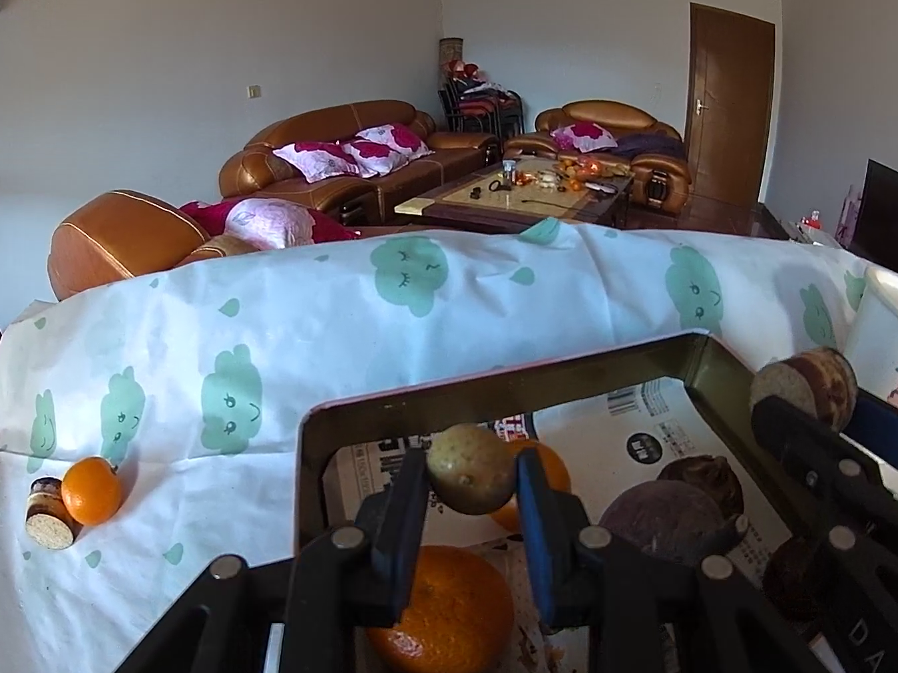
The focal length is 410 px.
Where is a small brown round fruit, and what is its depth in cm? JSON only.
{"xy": [472, 466], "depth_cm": 10.5}
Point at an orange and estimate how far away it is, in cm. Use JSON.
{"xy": [454, 631], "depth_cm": 9.4}
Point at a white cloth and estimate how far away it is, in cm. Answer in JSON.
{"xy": [202, 363], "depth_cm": 20.3}
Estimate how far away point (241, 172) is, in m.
1.92
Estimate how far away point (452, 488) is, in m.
0.10
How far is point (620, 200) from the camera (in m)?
1.80
